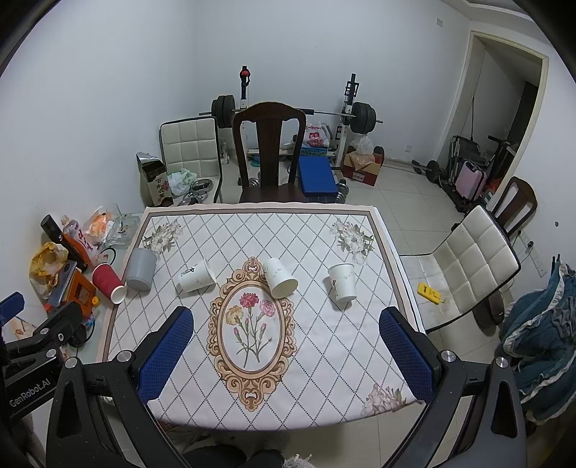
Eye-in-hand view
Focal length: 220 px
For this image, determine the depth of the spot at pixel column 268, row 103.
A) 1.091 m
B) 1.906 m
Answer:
A
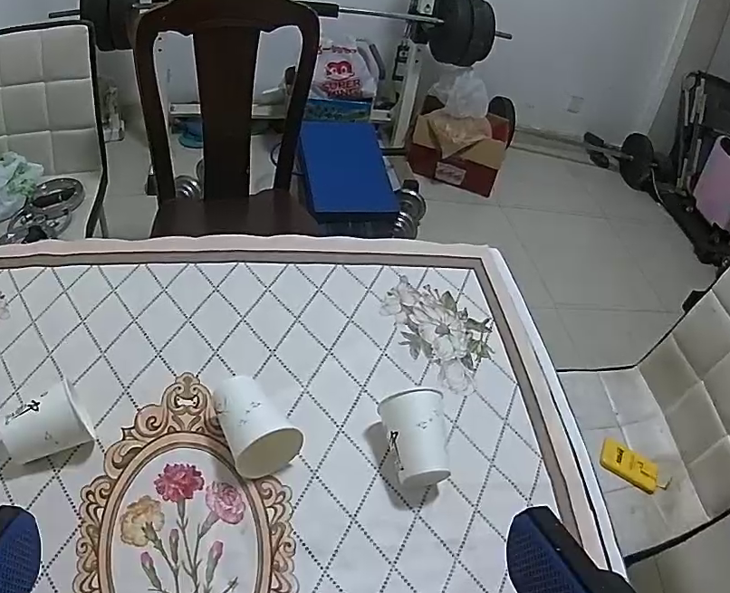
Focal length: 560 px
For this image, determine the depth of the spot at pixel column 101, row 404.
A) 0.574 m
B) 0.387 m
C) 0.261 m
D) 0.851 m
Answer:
A
